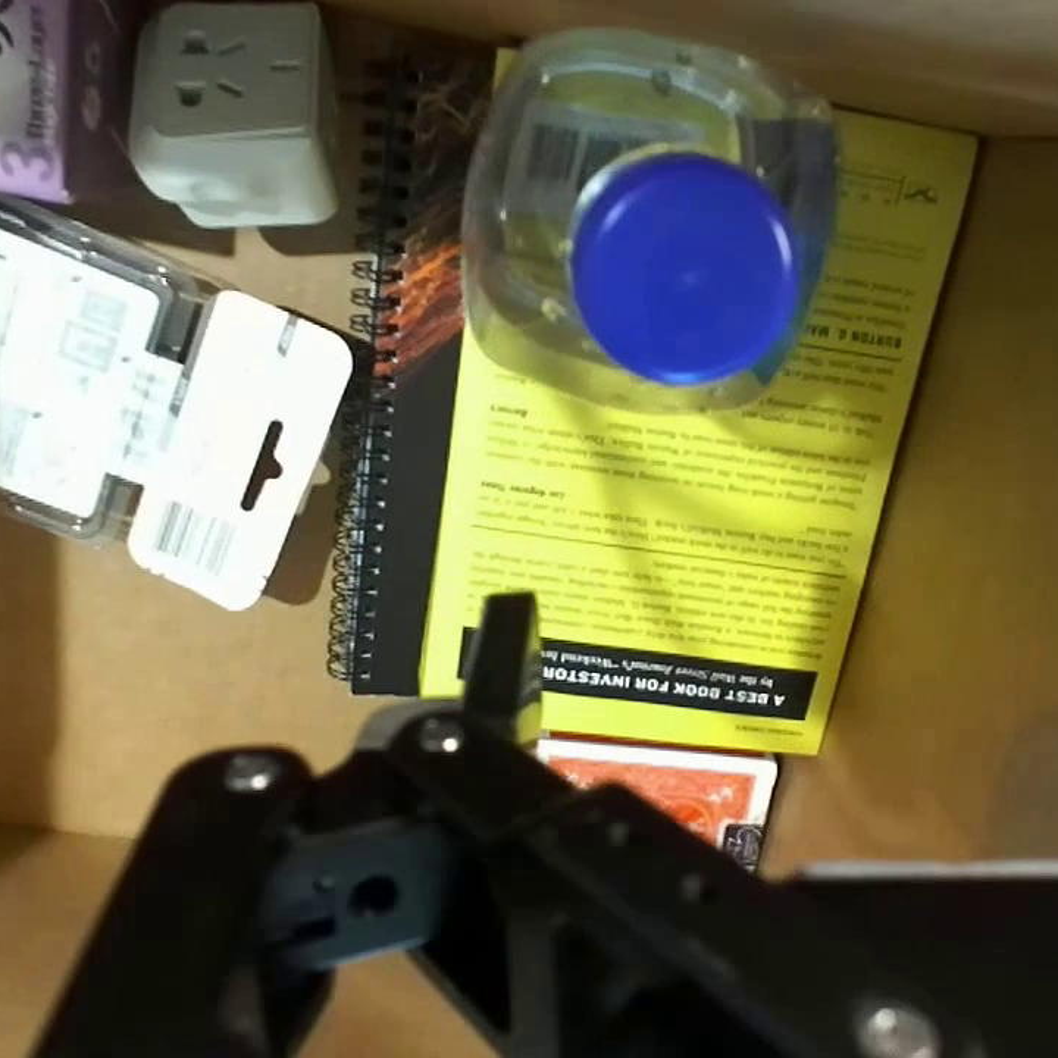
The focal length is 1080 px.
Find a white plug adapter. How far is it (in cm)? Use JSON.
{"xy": [232, 110], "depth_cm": 28.2}
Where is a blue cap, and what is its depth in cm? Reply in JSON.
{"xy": [686, 271], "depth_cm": 13.8}
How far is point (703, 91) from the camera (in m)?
0.179
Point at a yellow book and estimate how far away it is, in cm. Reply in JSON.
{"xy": [659, 557], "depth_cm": 34.9}
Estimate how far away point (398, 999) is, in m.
0.374
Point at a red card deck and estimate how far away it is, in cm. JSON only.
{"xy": [673, 779], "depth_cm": 40.8}
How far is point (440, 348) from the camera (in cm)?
35.0
